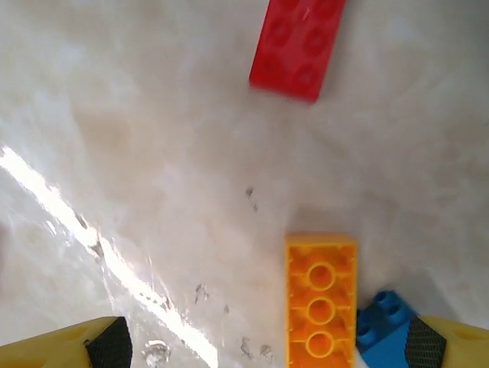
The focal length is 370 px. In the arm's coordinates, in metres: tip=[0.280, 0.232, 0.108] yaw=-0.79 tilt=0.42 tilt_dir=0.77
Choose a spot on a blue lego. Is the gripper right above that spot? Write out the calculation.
Blue lego: pixel (384, 328)
Spot straight below the gripper: (267, 261)
Offset right in the image ~ 0.052 m
Offset up in the image ~ -0.025 m
Image right, in the arm's axes = (cos(yaw), sin(yaw)) = (cos(-0.79), sin(-0.79)) = (0.704, -0.710)
Image up, in the arm's axes = (-sin(yaw), cos(yaw)) = (0.710, 0.704)
Move = offset right * image right + offset up * image up = 0.052 * (0.704, -0.710) + (-0.025) * (0.710, 0.704) = (0.019, -0.055) m
New position = tip + move = (0.280, 0.232) + (0.019, -0.055) = (0.299, 0.177) m
Distance to move = sqrt(0.019**2 + (-0.055)**2) = 0.058 m
Lined up (within 0.02 m)? 0.058 >= 0.02, so no
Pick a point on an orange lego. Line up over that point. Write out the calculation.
Orange lego: pixel (321, 306)
Spot straight below the gripper: (267, 261)
Offset right in the image ~ 0.024 m
Offset up in the image ~ -0.017 m
Image right, in the arm's axes = (cos(yaw), sin(yaw)) = (cos(-0.79), sin(-0.79)) = (0.704, -0.710)
Image up, in the arm's axes = (-sin(yaw), cos(yaw)) = (0.710, 0.704)
Move = offset right * image right + offset up * image up = 0.024 * (0.704, -0.710) + (-0.017) * (0.710, 0.704) = (0.005, -0.029) m
New position = tip + move = (0.280, 0.232) + (0.005, -0.029) = (0.285, 0.203) m
Distance to move = sqrt(0.005**2 + (-0.029)**2) = 0.029 m
Lined up before moving (within 0.02 m)? 0.029 >= 0.02, so no
